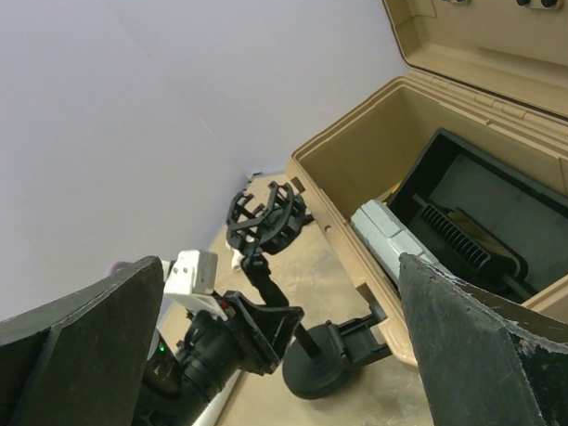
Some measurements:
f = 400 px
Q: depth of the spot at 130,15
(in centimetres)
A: 86.5 centimeters.
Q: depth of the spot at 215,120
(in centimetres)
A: 101.8 centimeters.
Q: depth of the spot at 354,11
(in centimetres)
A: 64.3 centimeters.
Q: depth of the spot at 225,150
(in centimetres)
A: 109.7 centimeters.
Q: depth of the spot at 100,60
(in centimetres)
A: 85.9 centimeters.
